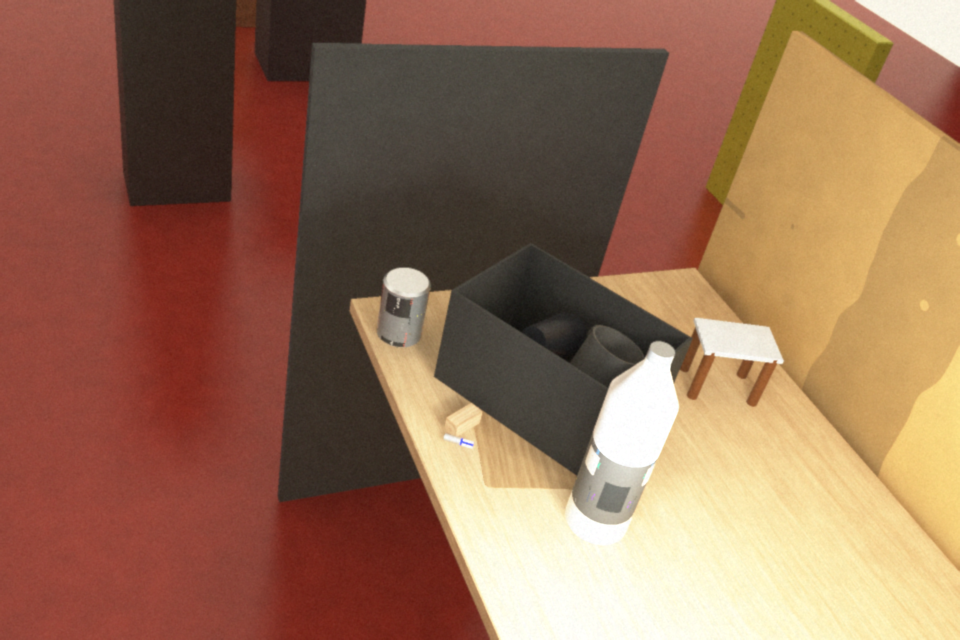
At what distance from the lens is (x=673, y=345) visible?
4.678ft

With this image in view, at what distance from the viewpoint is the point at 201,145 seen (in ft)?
10.294

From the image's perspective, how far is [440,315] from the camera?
161.6cm

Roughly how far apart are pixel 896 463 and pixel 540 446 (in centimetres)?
56.4

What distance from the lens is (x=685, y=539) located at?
132.7 centimetres

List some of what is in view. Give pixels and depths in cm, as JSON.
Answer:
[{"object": "block", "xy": [463, 420], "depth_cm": 139.4}, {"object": "can", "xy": [403, 307], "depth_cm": 147.7}]

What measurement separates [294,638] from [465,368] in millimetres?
960

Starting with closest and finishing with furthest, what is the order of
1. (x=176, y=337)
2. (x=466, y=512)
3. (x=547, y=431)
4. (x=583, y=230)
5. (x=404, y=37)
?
(x=466, y=512), (x=547, y=431), (x=583, y=230), (x=176, y=337), (x=404, y=37)

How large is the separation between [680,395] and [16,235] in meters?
2.279

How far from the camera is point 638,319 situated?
1447mm

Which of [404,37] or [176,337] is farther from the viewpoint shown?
[404,37]

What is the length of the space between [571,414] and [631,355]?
0.520 ft

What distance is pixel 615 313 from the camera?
1.469 metres

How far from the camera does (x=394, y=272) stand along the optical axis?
150.1 centimetres

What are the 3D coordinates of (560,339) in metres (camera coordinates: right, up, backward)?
(0.119, -0.029, -1.414)

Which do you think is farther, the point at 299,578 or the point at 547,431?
the point at 299,578

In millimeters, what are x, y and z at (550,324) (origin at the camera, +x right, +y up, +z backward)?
(104, -7, -1416)

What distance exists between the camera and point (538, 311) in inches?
61.71
